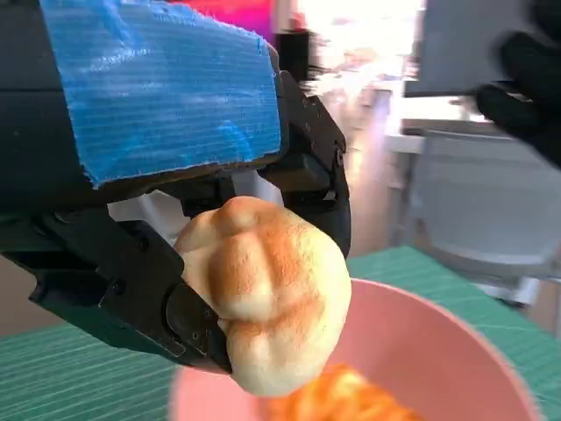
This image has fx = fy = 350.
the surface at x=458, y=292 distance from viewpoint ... 43 centimetres
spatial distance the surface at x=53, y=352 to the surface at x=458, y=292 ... 46 centimetres
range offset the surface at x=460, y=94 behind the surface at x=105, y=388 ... 81 centimetres
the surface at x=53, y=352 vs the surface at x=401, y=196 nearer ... The surface at x=53, y=352
